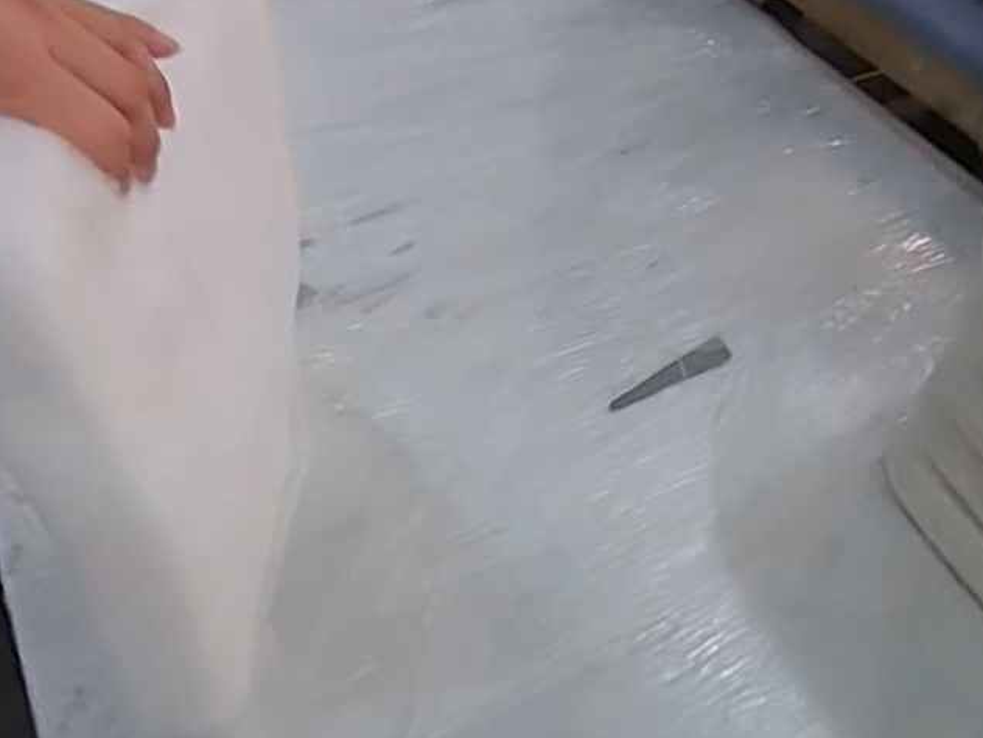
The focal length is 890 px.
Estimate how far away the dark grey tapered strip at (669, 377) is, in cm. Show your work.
Opposite edges: (610, 411), (727, 346)
Actual size ~ 14.3 cm
Size in the image = sqrt((727 - 610)**2 + (411 - 346)**2) = 134 px
Distance from the camera = focal length * actual size / size in the image = 890 * 14.3 / 134 = 95.0 cm
